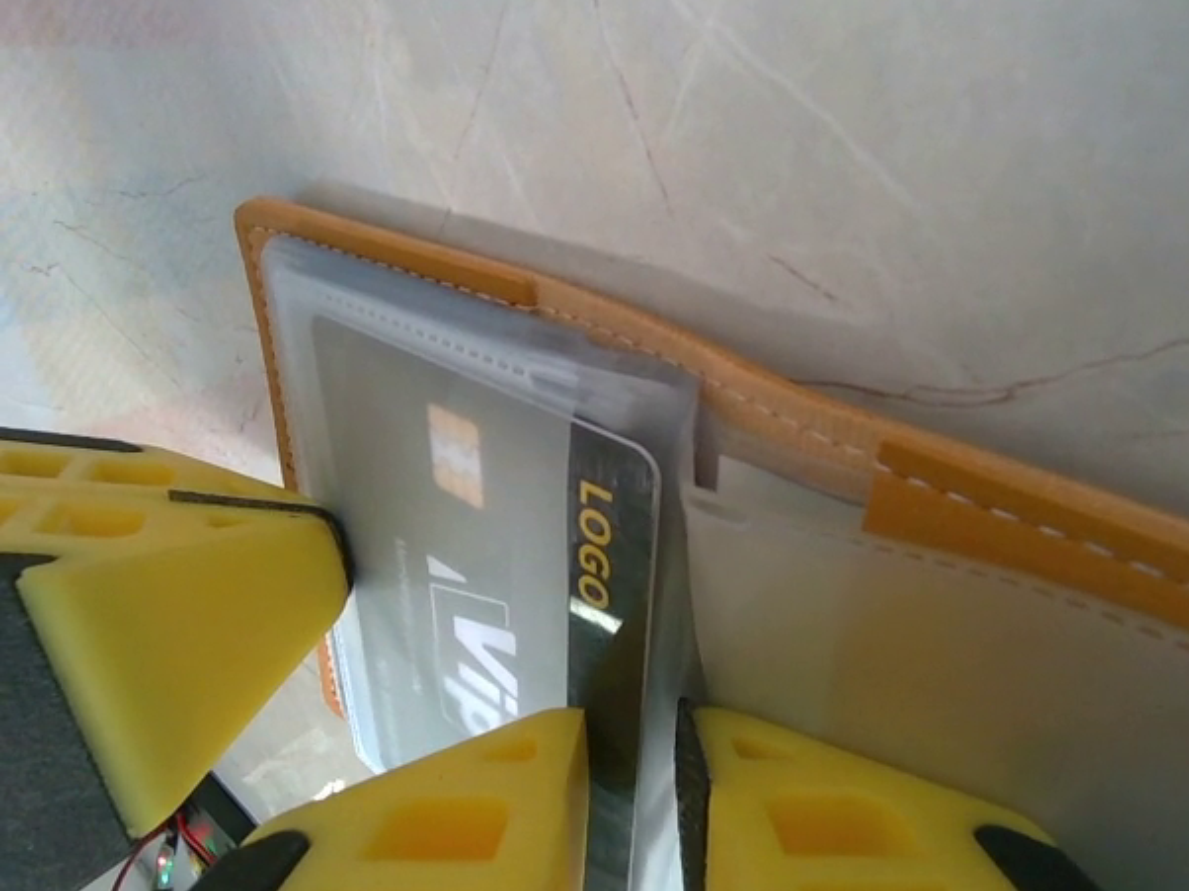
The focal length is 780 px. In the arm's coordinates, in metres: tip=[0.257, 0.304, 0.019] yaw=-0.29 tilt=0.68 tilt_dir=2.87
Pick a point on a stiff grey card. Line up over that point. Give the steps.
Stiff grey card: pixel (445, 552)
Going straight down, the gripper lands at: (635, 747)
Error right in the image ≈ -0.029 m
Error up in the image ≈ 0.019 m
Image right, in the arm's axes = (cos(yaw), sin(yaw)) = (cos(-0.29), sin(-0.29)) = (0.958, -0.286)
Image up, in the arm's axes = (-sin(yaw), cos(yaw)) = (0.286, 0.958)
Move = error right * image right + error up * image up = -0.029 * (0.958, -0.286) + 0.019 * (0.286, 0.958) = (-0.022, 0.026) m
Goal = tip + move = (0.257, 0.304) + (-0.022, 0.026) = (0.235, 0.330) m
Length of the move = sqrt((-0.022)^2 + 0.026^2) = 0.034 m
Already lined up (within 0.02 m)? 0.034 >= 0.02, so no
